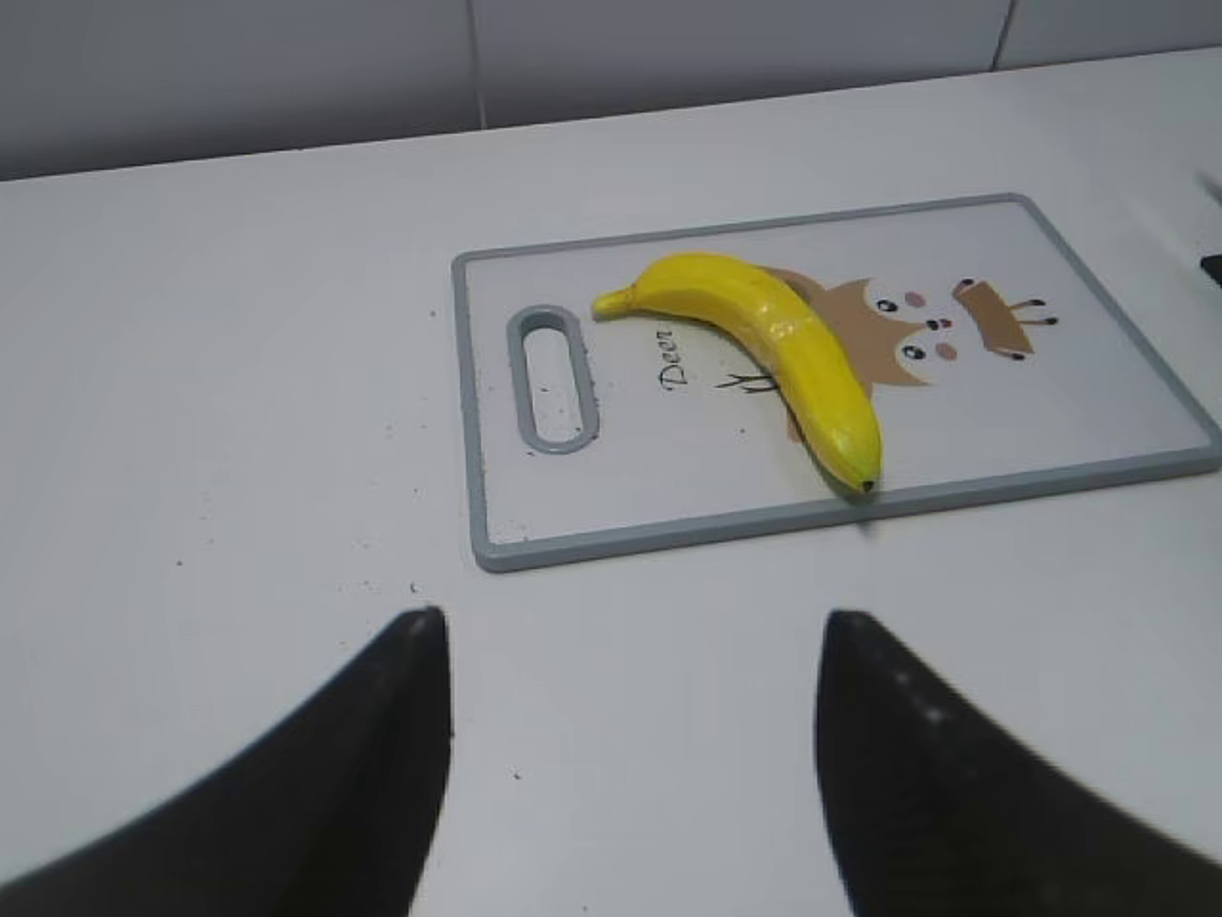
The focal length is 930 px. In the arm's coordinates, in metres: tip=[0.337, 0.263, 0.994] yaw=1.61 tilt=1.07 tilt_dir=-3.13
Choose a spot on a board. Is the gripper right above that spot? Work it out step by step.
Board: pixel (575, 518)
Where the gripper would land: below the picture
Offset right in the picture ≈ -0.008 m
Offset up in the picture ≈ 0.199 m
Picture right, in the arm's axes = (cos(yaw), sin(yaw)) = (cos(1.61), sin(1.61)) = (-0.039, 0.999)
Picture up, in the arm's axes = (-sin(yaw), cos(yaw)) = (-0.999, -0.039)
Move = offset right · picture right + offset up · picture up = -0.008 · (-0.039, 0.999) + 0.199 · (-0.999, -0.039) = (-0.198, -0.016) m
Target = tip + move = (0.337, 0.263) + (-0.198, -0.016) = (0.139, 0.247) m
Length of the move = √((-0.198)² + (-0.016)²) = 0.199 m
Lined up (within 0.02 m)? 0.199 ≥ 0.02, so no
